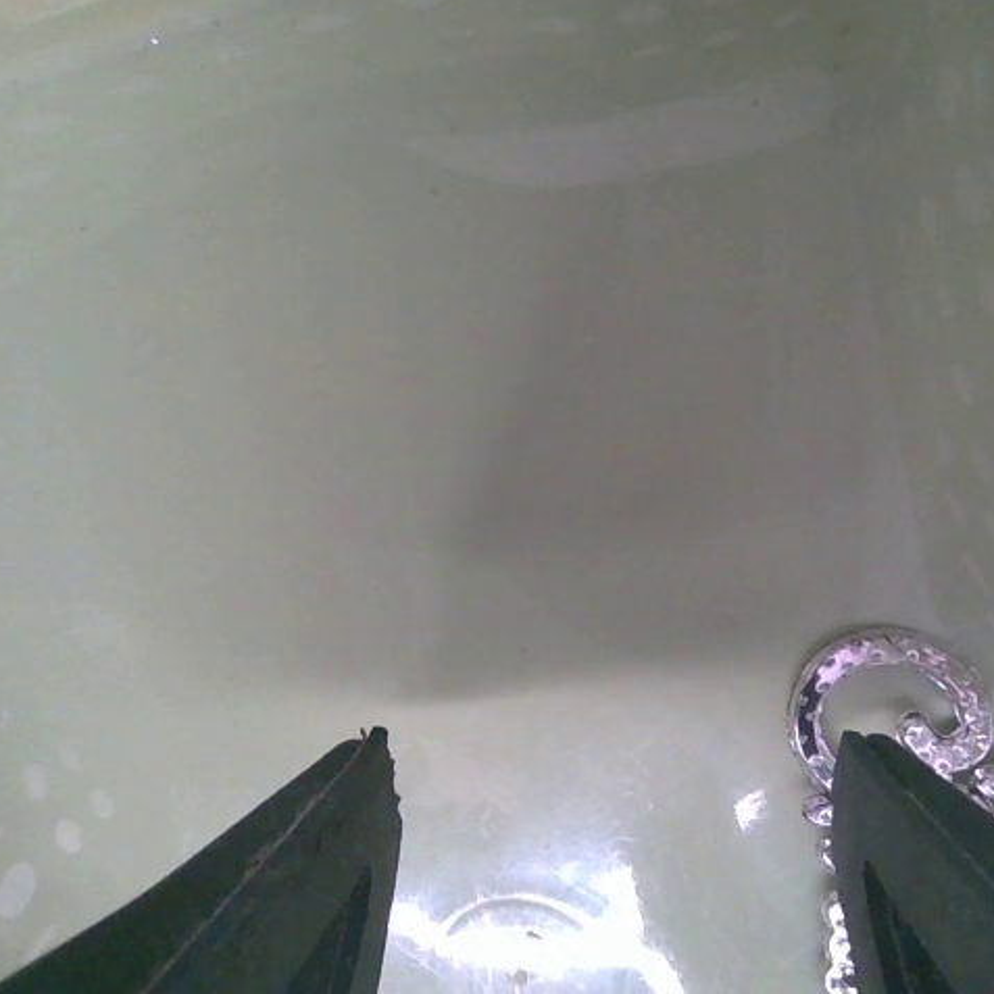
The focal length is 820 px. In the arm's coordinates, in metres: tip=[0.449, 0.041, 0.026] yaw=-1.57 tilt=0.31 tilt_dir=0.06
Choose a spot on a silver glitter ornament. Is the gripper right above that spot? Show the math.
Silver glitter ornament: pixel (903, 692)
Where the gripper would land: (616, 727)
Gap right in the image ≈ 0.038 m
Gap up in the image ≈ 0.005 m
Image right, in the arm's axes = (cos(yaw), sin(yaw)) = (cos(-1.57), sin(-1.57)) = (0.001, -1.000)
Image up, in the arm's axes = (-sin(yaw), cos(yaw)) = (1.000, 0.001)
Move = gap right · image right + gap up · image up = 0.038 · (0.001, -1.000) + 0.005 · (1.000, 0.001) = (0.005, -0.038) m
New position = tip + move = (0.449, 0.041) + (0.005, -0.038) = (0.454, 0.003) m
Distance to move = √(0.005² + (-0.038)²) = 0.038 m
Lined up (within 0.02 m)? 0.038 ≥ 0.02, so no
